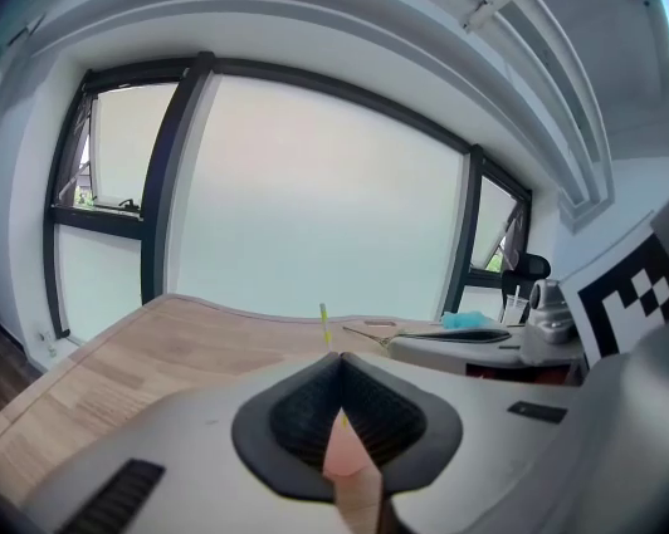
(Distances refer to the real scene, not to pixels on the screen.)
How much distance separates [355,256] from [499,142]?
1.156 metres

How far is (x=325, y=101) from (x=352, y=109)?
5.82 inches

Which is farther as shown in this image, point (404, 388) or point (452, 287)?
point (452, 287)

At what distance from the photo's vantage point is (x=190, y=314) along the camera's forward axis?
39.4 cm

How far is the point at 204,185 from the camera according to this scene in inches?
27.63

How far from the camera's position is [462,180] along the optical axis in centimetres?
102.9

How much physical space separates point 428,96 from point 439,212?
651 millimetres

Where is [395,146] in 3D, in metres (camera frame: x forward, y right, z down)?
(0.883, 0.329, -0.649)

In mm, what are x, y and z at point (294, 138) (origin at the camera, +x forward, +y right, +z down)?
(757, -184, -590)

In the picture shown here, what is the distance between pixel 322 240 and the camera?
0.886 meters

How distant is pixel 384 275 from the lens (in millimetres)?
1010

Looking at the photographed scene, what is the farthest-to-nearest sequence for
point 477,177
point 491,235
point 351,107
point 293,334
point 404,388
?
point 491,235
point 477,177
point 351,107
point 293,334
point 404,388

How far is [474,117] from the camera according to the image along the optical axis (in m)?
0.688

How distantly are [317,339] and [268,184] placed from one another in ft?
2.247

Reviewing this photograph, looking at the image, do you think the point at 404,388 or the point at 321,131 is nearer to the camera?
the point at 404,388

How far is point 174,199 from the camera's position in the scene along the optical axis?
0.669 meters

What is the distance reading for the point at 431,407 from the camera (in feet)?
0.174

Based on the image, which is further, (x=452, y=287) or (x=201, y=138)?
(x=452, y=287)

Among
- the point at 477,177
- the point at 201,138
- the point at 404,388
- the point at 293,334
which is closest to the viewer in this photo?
the point at 404,388

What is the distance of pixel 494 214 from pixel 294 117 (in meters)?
1.683

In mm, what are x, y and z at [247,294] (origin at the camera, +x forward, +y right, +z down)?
(845, -410, 133)

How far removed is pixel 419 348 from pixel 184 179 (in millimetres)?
1019

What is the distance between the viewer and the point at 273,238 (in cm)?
82.7
